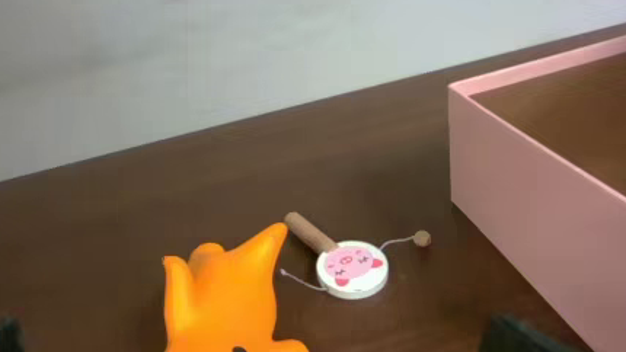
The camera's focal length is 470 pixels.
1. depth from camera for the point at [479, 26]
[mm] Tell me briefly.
Measured from the camera, the point at [479, 26] is 627 mm away.
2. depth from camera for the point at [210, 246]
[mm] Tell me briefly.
Measured from the camera, the point at [210, 246] is 312 mm away.
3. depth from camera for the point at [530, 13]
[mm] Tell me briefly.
Measured from the camera, the point at [530, 13] is 632 mm away.
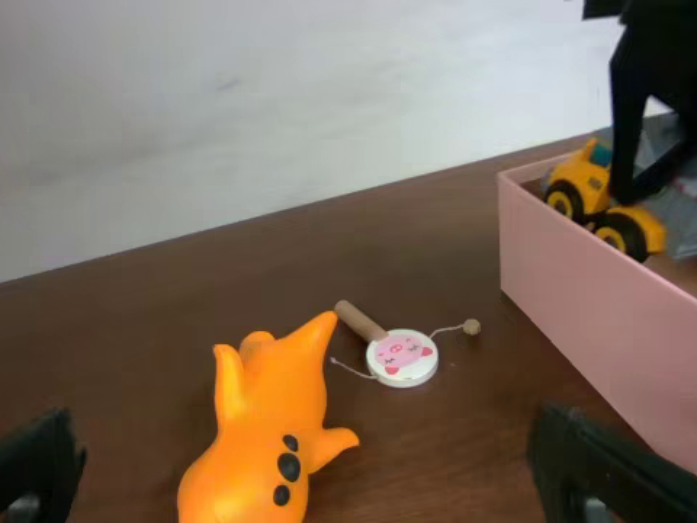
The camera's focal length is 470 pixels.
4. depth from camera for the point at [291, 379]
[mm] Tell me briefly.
Measured from the camera, the point at [291, 379] is 272 mm away.
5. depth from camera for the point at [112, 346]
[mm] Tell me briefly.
Measured from the camera, the point at [112, 346] is 430 mm away.
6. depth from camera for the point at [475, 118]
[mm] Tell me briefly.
Measured from the camera, the point at [475, 118] is 612 mm away.
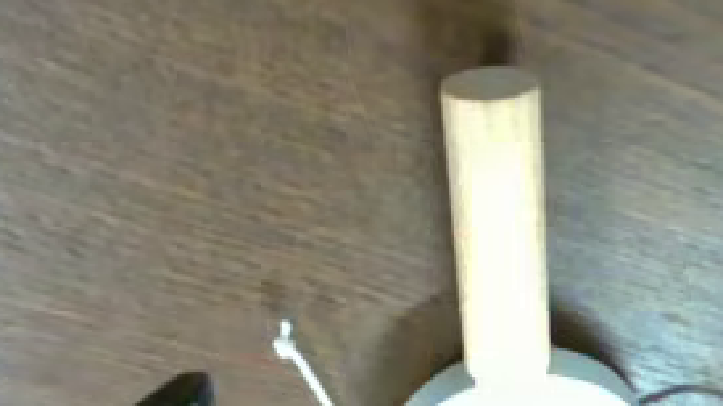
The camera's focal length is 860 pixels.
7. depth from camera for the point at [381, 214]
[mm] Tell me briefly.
Measured from the camera, the point at [381, 214] is 152 mm away.
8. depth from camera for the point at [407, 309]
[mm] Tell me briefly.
Measured from the camera, the point at [407, 309] is 159 mm away.
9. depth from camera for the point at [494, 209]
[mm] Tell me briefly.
Measured from the camera, the point at [494, 209] is 135 mm away.
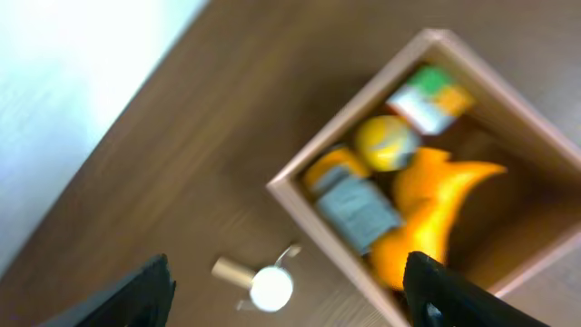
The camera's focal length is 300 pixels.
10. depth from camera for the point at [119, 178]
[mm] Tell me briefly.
Measured from the camera, the point at [119, 178] is 431 mm away.
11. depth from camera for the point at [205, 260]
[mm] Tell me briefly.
Measured from the camera, the point at [205, 260] is 398 mm away.
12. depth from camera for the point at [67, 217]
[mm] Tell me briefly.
Measured from the camera, the point at [67, 217] is 457 mm away.
